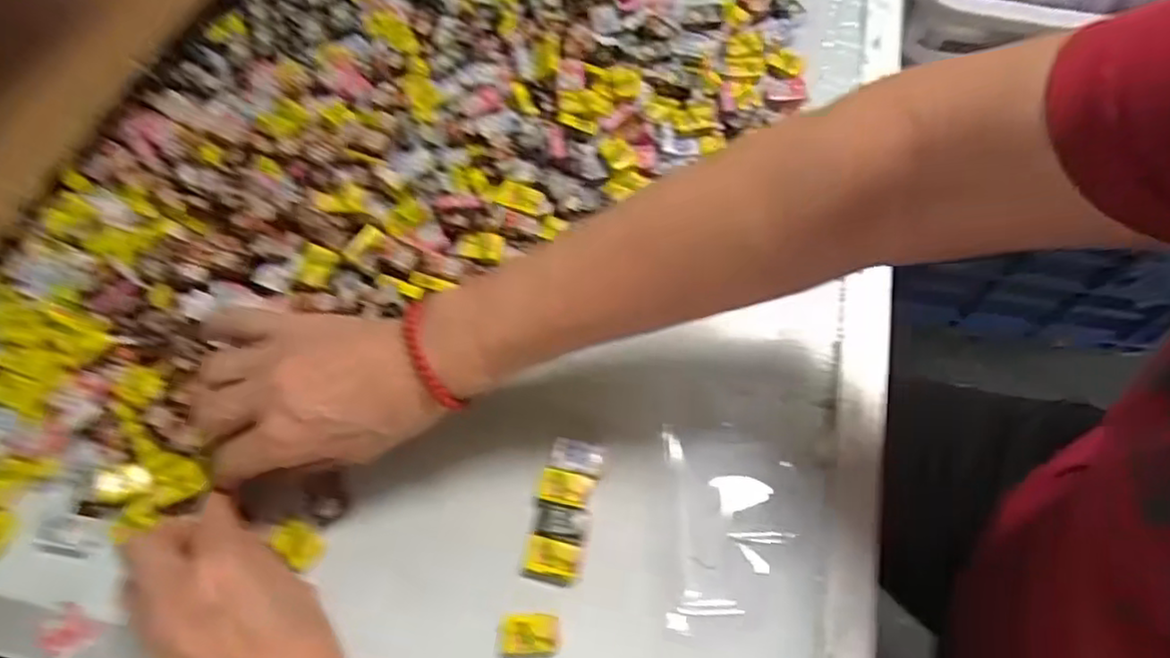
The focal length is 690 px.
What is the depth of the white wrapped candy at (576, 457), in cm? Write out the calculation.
Edges: (550, 450), (605, 463)
Real span ≈ 2.9 cm
Span in pixels = √((605 - 550)² + (463 - 450)²) = 57 px
Depth = focal length · real span / span in pixels = 690 · 2.9 / 57 = 35.1 cm
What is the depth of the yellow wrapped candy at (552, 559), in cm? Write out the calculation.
Edges: (523, 554), (580, 567)
Real span ≈ 2.9 cm
Span in pixels = √((580 - 523)² + (567 - 554)²) = 58 px
Depth = focal length · real span / span in pixels = 690 · 2.9 / 58 = 34.5 cm
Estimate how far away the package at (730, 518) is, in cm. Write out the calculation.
Edges: (725, 426), (729, 633)
Real span ≈ 10.4 cm
Span in pixels = √((729 - 725)² + (633 - 426)²) = 207 px
Depth = focal length · real span / span in pixels = 690 · 10.4 / 207 = 34.7 cm
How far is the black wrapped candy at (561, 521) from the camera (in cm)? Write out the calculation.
Edges: (534, 518), (589, 528)
Real span ≈ 2.8 cm
Span in pixels = √((589 - 534)² + (528 - 518)²) = 56 px
Depth = focal length · real span / span in pixels = 690 · 2.8 / 56 = 34.5 cm
